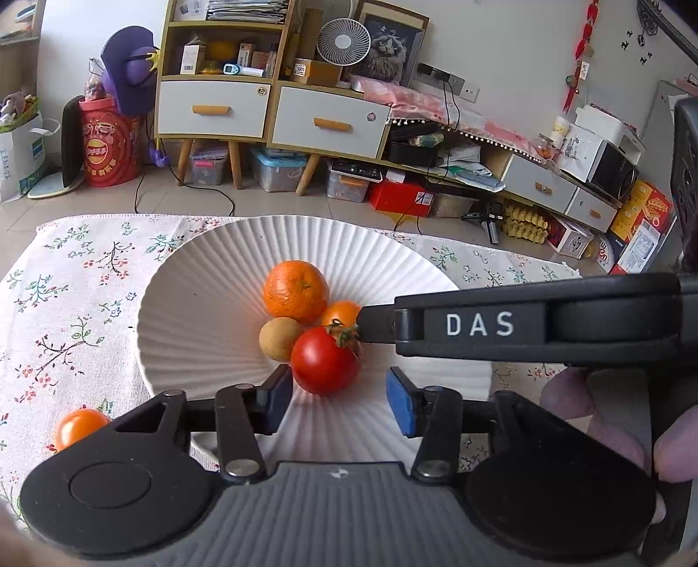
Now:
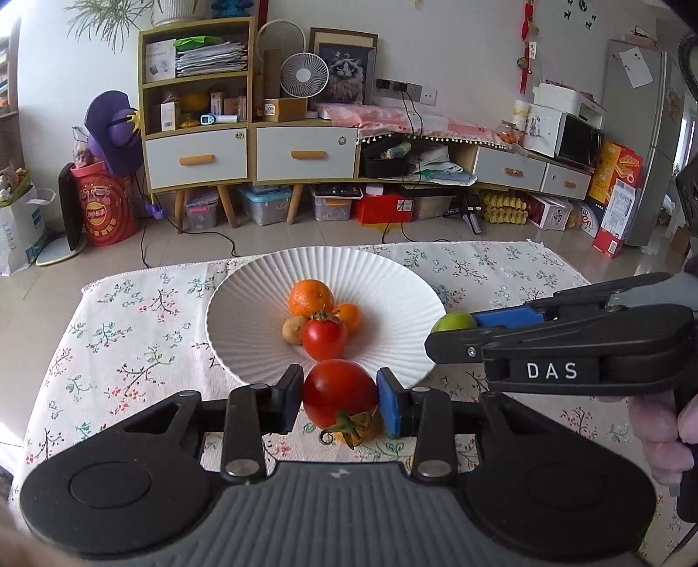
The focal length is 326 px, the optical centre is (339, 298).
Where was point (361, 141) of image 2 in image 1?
[392, 121]
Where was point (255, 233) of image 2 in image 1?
[260, 198]
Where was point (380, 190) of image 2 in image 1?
[401, 177]
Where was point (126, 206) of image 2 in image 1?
[129, 149]
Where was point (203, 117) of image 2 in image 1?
[227, 66]
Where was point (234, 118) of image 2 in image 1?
[260, 72]
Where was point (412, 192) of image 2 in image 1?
[434, 186]
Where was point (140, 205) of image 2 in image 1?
[145, 150]
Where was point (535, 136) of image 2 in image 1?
[570, 157]
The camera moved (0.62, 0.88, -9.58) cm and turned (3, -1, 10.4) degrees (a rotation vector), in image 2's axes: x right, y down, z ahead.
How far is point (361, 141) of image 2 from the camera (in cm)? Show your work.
Same point in image 1: (392, 121)
Lens distortion: too large to triangulate
Depth ≈ 107.8 cm
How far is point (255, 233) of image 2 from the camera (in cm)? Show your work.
Same point in image 1: (260, 198)
Lens distortion: small
With the camera's turn undone = (260, 198) rotated by (-3, 1, -10.4) degrees = (252, 232)
Parallax in x = 252 - 255 = -3 px, too small to triangulate
Depth ≈ 118.0 cm
